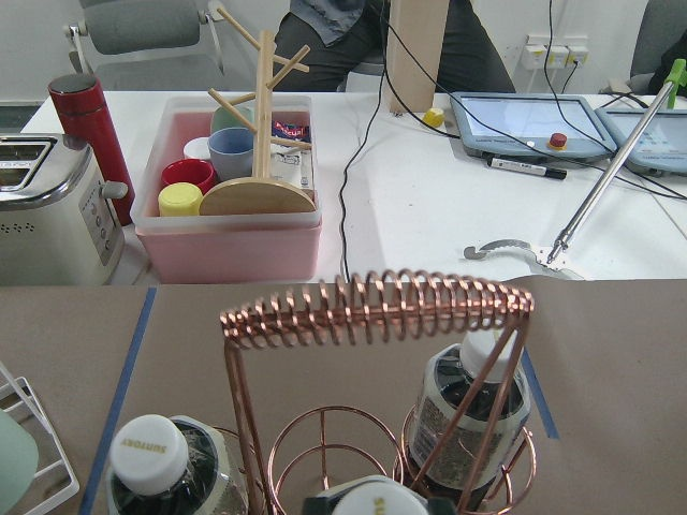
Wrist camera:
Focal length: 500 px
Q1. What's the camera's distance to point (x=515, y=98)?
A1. It's 108.0 cm away.

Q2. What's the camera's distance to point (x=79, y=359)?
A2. It's 49.4 cm away.

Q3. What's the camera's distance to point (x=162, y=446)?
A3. It's 22.3 cm away.

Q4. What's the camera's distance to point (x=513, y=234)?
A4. It's 81.4 cm away.

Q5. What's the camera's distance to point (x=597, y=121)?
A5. It's 101.9 cm away.

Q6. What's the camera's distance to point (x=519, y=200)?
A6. It's 88.0 cm away.

